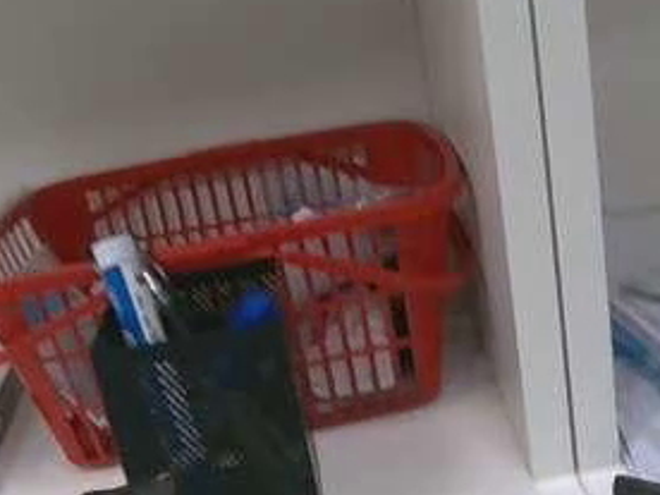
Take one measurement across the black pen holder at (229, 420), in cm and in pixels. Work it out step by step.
True size ~ 7.2 cm
Edges: (115, 444), (302, 405)
Size in the image = sqrt((302 - 115)**2 + (444 - 405)**2) = 191 px
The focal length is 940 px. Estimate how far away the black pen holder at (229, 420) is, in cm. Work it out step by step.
Distance from the camera = focal length * true size / size in the image = 940 * 7.2 / 191 = 35.4 cm
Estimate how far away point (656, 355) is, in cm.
41.8
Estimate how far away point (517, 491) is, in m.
0.402
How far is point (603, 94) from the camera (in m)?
0.587
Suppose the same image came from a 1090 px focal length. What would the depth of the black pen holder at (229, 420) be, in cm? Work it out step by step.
Distance from the camera = focal length * true size / size in the image = 1090 * 7.2 / 191 = 41.1 cm
